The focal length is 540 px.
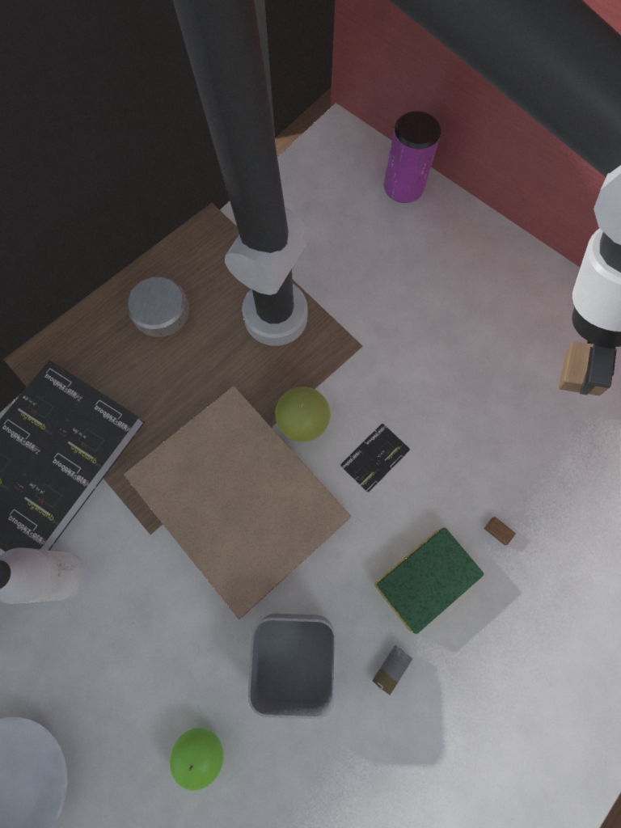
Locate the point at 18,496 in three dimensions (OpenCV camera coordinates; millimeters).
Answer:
(-378, 106, 699)

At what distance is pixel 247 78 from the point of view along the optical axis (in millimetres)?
404

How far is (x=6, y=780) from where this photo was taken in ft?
2.057

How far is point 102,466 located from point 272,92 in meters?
1.356

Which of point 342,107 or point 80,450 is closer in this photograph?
point 80,450

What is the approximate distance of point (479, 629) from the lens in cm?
68.0

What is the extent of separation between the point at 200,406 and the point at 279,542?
0.224 metres

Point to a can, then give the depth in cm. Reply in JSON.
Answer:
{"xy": [158, 306], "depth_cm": 77.0}

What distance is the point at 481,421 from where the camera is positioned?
29.94 inches

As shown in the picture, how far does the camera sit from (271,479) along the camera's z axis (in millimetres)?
710

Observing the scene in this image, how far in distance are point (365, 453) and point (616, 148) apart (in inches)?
19.32

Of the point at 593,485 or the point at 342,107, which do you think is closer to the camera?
the point at 593,485

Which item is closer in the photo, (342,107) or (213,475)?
(213,475)

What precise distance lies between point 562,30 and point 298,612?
0.624 meters

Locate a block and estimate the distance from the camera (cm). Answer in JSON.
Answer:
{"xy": [500, 530], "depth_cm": 70.2}

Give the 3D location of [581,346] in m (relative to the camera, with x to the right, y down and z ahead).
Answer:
(0.263, -0.066, 0.524)

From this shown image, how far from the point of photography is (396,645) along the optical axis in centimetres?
67.5

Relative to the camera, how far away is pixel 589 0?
21.94 inches

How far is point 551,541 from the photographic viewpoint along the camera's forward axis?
0.712 meters
